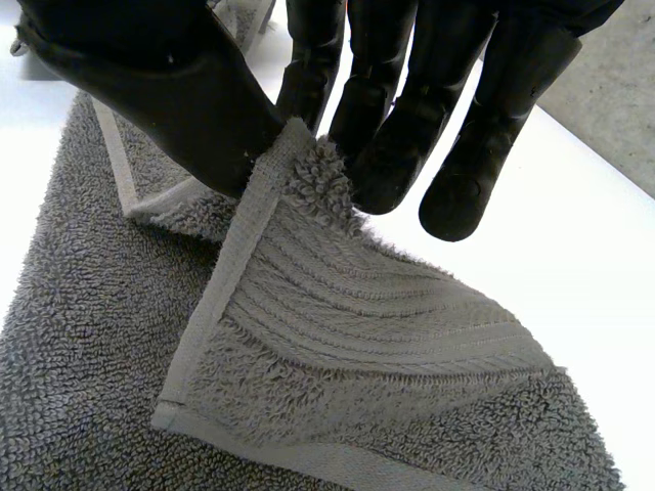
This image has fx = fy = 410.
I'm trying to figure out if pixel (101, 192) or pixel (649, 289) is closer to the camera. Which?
Pixel (101, 192).
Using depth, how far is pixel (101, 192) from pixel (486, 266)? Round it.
11 inches.
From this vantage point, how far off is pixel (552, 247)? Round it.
15 inches.
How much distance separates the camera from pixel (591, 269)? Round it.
15 inches.
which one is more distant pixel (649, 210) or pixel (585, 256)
Pixel (649, 210).
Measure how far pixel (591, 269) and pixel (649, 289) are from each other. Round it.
3 inches.
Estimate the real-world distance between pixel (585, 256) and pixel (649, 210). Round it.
9 inches.
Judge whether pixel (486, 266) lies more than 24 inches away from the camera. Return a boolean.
False
